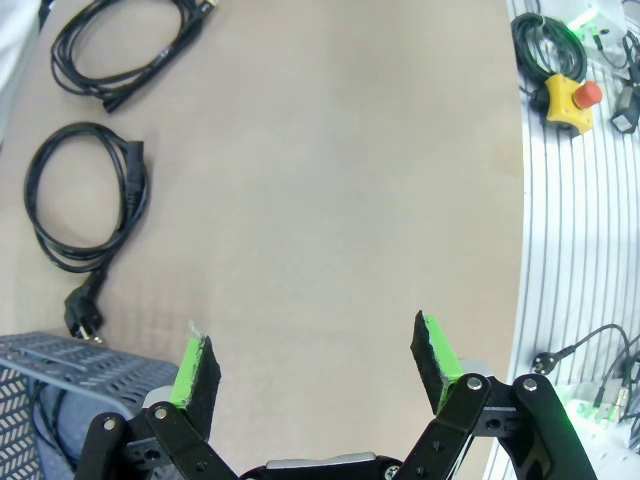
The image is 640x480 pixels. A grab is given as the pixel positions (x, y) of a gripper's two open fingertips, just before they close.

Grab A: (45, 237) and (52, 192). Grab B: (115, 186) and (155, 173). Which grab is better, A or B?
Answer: B

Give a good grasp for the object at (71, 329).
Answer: [[60, 277], [67, 230]]

